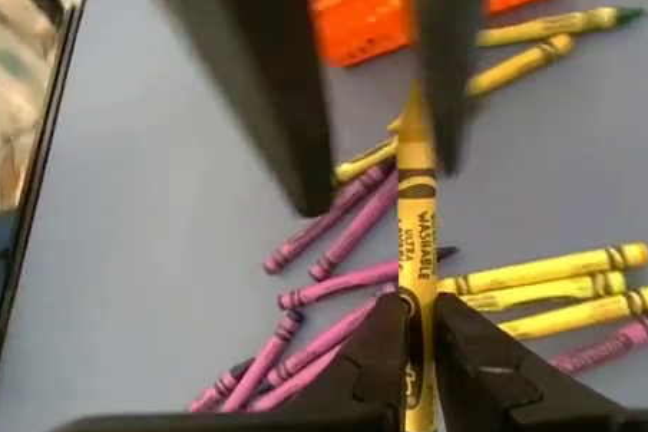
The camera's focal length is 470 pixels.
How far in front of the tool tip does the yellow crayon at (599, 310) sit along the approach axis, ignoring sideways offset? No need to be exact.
about 6 cm
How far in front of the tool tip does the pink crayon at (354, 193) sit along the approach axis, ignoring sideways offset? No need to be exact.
about 13 cm
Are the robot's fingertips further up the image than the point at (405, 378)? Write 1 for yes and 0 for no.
1
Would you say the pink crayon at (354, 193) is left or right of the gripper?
left
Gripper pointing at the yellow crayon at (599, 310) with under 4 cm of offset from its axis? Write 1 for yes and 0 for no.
0
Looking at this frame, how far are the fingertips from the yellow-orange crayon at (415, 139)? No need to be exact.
about 4 cm
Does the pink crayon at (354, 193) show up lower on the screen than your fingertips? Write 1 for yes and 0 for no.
0
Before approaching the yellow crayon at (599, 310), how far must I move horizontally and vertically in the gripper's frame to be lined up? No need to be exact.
right 7 cm and down 3 cm
